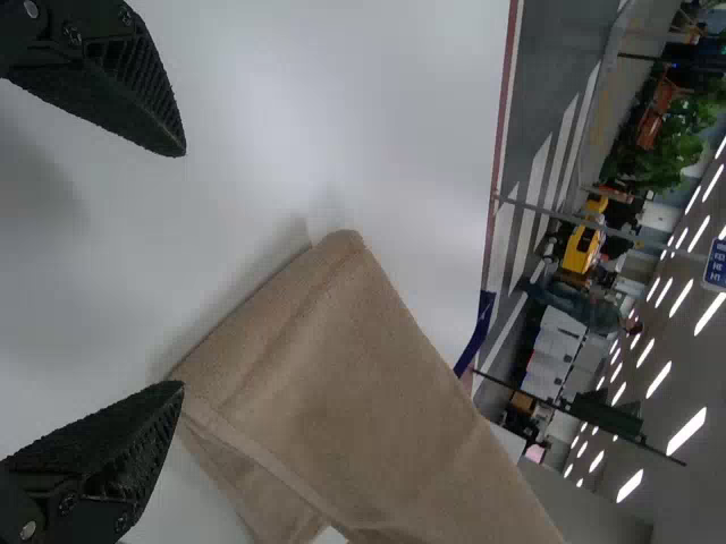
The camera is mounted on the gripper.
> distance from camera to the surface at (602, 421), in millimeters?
Looks like 4925mm.
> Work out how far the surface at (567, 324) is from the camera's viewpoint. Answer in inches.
Its depth is about 321.0in.
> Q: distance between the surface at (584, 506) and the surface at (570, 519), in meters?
I get 0.332m.
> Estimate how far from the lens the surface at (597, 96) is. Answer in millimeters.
Close to 5887mm.
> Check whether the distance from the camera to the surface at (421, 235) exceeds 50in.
No.
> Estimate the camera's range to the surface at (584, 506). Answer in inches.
It's 234.3in away.
